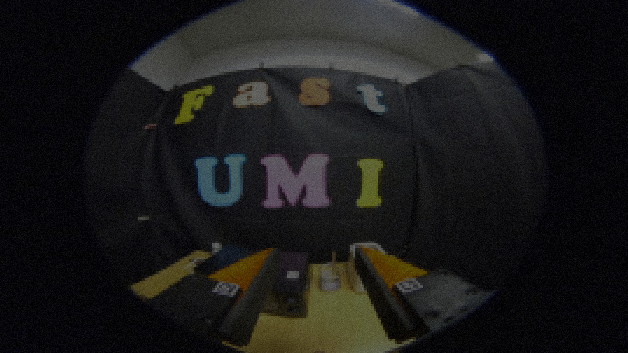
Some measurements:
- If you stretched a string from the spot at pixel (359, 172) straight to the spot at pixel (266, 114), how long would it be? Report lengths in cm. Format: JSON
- {"answer_cm": 65.6}
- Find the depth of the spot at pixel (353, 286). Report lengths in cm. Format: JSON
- {"answer_cm": 46.2}
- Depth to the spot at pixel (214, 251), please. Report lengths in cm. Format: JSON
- {"answer_cm": 49.4}
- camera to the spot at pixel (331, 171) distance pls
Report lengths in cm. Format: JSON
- {"answer_cm": 86.1}
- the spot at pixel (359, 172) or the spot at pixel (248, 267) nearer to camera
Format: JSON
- {"answer": "spot at pixel (248, 267)"}
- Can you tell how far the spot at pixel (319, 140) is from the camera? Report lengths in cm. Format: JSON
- {"answer_cm": 85.0}
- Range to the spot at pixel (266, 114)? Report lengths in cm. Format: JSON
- {"answer_cm": 80.0}
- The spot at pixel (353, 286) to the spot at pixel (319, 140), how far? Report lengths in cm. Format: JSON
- {"answer_cm": 81.2}
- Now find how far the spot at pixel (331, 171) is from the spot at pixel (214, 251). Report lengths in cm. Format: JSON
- {"answer_cm": 72.3}
